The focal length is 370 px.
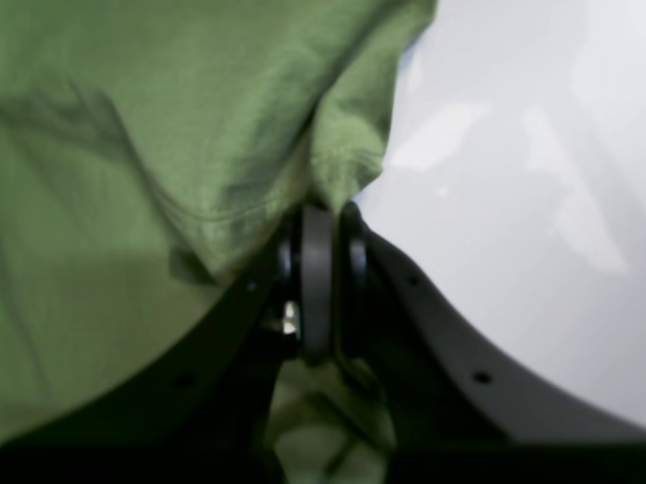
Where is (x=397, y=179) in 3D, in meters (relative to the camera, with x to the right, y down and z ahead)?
(0.025, -0.021, 0.122)

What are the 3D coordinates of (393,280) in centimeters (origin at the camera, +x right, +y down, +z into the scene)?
(1.5, 0.8, 8.0)

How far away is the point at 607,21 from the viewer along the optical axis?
0.336 feet

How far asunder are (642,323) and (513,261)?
4.4 cm

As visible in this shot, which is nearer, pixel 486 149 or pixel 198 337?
pixel 198 337

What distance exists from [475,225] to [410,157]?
0.031m

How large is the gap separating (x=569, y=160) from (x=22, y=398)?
0.207 m

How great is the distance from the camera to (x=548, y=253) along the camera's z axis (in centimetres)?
11.7

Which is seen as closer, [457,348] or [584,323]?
[457,348]

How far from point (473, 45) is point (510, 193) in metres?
0.047

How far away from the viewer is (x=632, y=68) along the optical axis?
0.103m

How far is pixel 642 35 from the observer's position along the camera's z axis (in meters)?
0.101

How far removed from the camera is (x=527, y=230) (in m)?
0.118

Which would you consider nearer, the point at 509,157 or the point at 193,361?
the point at 193,361

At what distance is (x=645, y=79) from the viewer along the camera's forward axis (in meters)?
0.103

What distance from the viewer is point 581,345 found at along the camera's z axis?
0.121m

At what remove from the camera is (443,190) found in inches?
4.77

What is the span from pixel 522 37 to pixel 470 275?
2.94 inches

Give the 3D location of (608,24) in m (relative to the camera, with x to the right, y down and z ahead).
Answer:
(0.081, -0.062, 0.102)

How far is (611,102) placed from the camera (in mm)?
106
